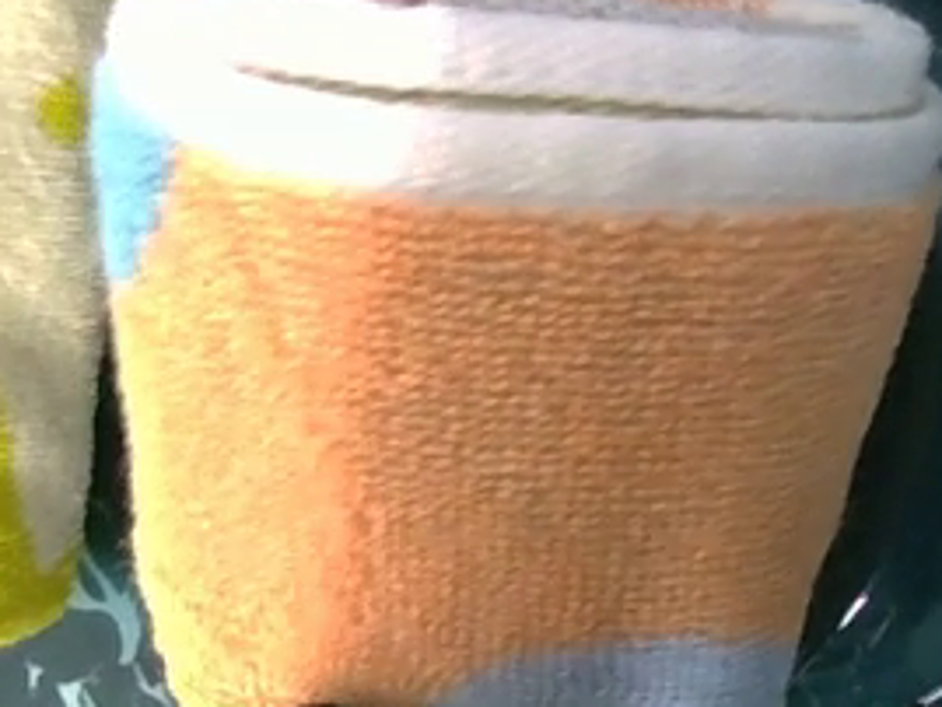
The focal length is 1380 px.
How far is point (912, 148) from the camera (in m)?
0.121
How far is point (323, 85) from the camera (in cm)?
10.9
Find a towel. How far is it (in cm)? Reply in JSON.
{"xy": [520, 264], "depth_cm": 11.3}
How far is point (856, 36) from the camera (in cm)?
11.8
